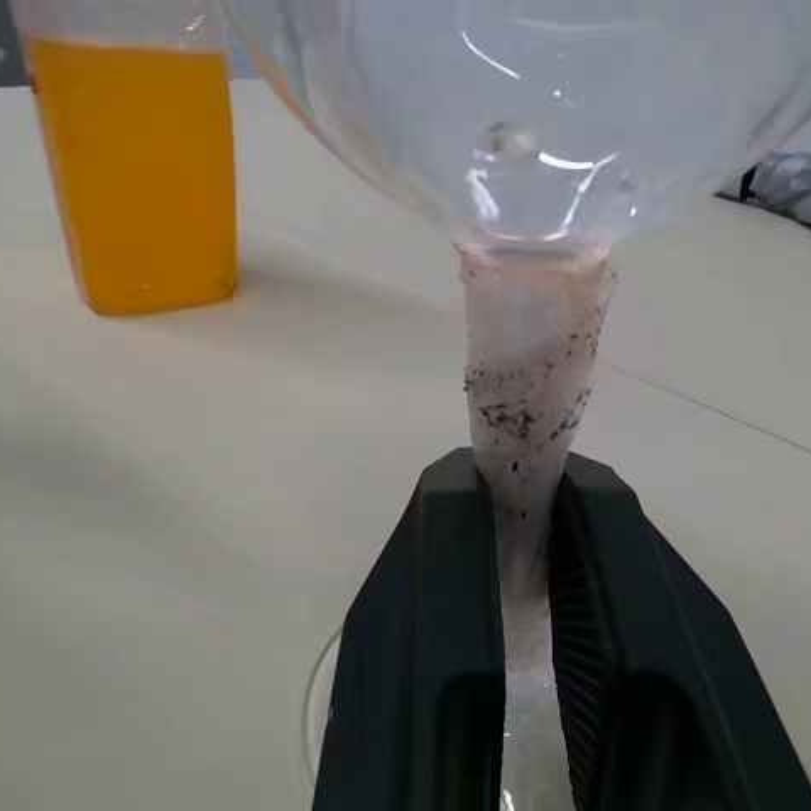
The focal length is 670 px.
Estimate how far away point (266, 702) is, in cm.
11.2
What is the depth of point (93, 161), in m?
0.203
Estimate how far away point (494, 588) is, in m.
0.065
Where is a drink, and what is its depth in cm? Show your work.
Pixel: (136, 119)
Edge pixels: (127, 47), (147, 312)
Size in pixels = √((147 − 127)² + (312 − 47)²) = 266 px
Actual size ≈ 8.1 cm
Distance = focal length × actual size ÷ size in pixels = 670 × 8.1 ÷ 266 = 20.4 cm
